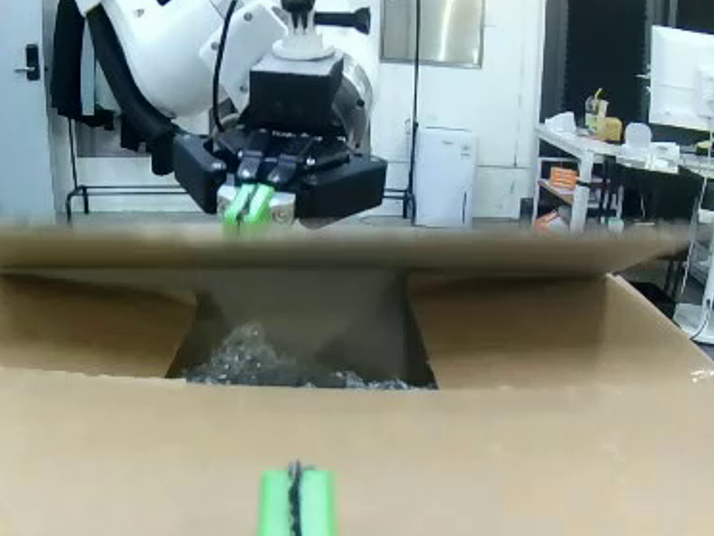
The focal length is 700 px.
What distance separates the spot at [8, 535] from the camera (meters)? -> 0.14 meters.
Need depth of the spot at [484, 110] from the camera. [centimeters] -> 345 centimeters.
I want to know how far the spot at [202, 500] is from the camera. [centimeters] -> 16 centimeters.
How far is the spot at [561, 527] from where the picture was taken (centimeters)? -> 16 centimeters.
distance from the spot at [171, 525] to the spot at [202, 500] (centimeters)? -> 1 centimeter.
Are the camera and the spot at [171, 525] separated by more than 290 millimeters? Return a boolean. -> False
